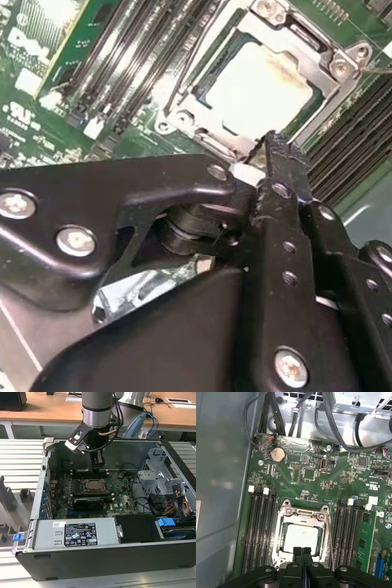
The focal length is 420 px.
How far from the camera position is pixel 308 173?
23.9 centimetres

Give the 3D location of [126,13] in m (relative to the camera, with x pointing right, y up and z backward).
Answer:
(-0.032, 0.084, -0.196)

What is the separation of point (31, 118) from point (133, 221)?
168mm

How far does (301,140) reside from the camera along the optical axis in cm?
22.3

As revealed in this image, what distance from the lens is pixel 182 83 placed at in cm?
21.2

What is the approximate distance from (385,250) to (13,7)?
0.19 metres

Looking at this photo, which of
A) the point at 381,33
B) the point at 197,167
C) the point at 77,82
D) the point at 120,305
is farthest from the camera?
the point at 120,305

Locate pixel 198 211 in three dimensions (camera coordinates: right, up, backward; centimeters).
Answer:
(0.1, -0.4, -10.8)

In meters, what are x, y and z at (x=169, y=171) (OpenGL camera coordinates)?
(-0.006, 0.006, -0.104)

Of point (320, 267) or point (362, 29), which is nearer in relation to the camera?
point (320, 267)

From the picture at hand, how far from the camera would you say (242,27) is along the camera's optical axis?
19.0cm

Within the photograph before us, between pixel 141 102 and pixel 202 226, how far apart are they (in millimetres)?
128

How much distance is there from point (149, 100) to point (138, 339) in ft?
0.57

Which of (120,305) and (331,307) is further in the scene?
(120,305)

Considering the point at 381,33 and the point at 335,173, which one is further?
the point at 335,173

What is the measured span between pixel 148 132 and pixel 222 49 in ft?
0.20

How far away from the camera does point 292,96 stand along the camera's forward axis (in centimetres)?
20.6

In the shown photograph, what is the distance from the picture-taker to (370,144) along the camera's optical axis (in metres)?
0.22

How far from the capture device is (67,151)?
0.808 ft

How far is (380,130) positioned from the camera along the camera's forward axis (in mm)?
216

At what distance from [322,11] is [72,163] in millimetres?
151

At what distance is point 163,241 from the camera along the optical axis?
4.28 inches

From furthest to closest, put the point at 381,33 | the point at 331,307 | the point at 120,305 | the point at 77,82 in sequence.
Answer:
the point at 120,305
the point at 77,82
the point at 381,33
the point at 331,307
